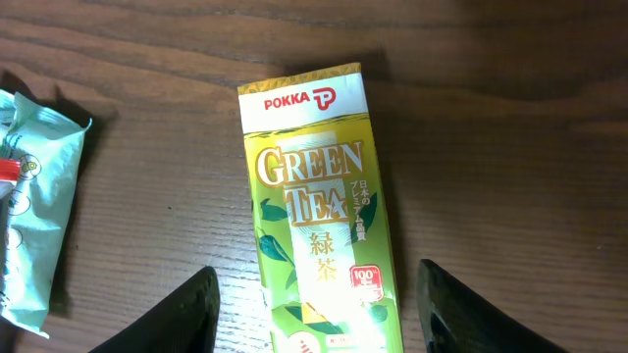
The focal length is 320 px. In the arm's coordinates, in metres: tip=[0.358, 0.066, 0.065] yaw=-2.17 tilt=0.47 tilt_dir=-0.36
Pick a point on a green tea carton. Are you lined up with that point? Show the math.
Green tea carton: at (319, 210)
Going straight down, the gripper lands at: (321, 262)
Error right in the picture ≈ -0.001 m
Error up in the picture ≈ 0.021 m
Picture right, in the arm's axes = (cos(yaw), sin(yaw)) = (cos(-2.17), sin(-2.17)) = (-0.564, -0.826)
Picture up, in the arm's axes = (-sin(yaw), cos(yaw)) = (0.826, -0.564)
Move = error right * picture right + error up * picture up = -0.001 * (-0.564, -0.826) + 0.021 * (0.826, -0.564) = (0.018, -0.011) m
Target = tip + move = (0.358, 0.066) + (0.018, -0.011) = (0.376, 0.055) m
Distance to move = sqrt(0.018^2 + (-0.011)^2) = 0.021 m
Lined up (within 0.02 m)? 0.021 >= 0.02, so no
